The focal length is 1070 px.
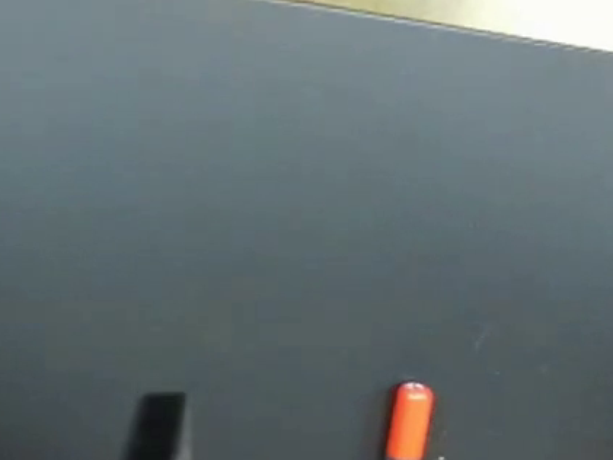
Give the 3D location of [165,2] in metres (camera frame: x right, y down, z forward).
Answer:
(-0.064, -0.102, 0.490)

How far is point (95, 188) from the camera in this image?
0.498 metres

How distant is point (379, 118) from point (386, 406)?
0.145 meters

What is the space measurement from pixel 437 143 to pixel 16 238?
205 mm

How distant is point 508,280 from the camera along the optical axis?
541mm

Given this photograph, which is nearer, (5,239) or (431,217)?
(5,239)

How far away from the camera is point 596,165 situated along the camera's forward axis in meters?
0.539

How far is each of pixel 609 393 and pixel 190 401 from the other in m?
0.220

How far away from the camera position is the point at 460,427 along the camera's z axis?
548 millimetres

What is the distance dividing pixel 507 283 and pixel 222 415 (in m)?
0.158

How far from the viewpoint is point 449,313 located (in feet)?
1.764

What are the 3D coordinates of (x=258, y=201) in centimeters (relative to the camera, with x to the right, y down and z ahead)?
(-2.3, -1.3, 51.2)

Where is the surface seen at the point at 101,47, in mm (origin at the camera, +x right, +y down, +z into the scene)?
(-93, -82, 489)

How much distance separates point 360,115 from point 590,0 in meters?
0.951

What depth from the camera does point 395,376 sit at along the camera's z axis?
537mm

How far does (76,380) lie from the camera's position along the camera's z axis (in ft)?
1.671

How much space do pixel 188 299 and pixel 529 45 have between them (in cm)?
20.4

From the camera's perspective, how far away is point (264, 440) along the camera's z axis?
53.1 centimetres

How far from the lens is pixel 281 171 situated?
1.679 ft
